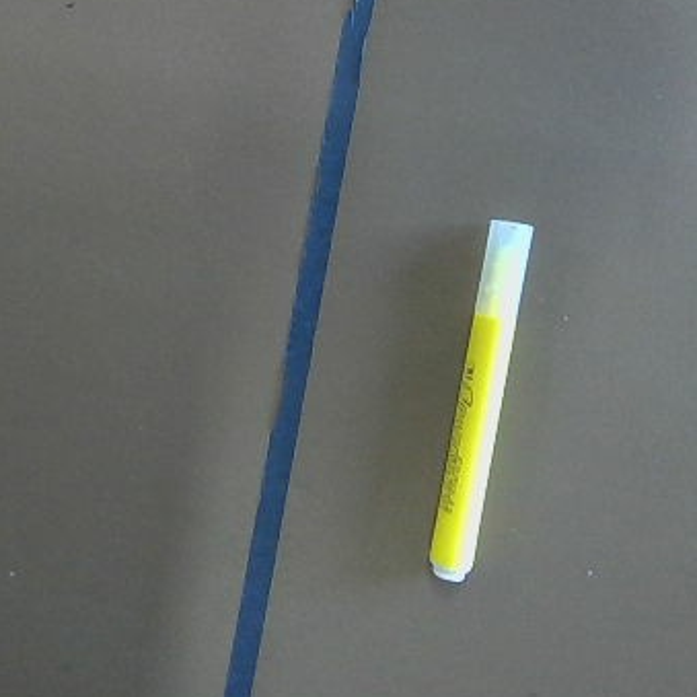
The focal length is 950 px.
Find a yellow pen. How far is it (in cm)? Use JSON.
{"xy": [510, 237], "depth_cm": 34.6}
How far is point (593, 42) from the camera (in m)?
0.355
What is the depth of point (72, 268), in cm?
36.4
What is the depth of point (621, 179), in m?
0.355
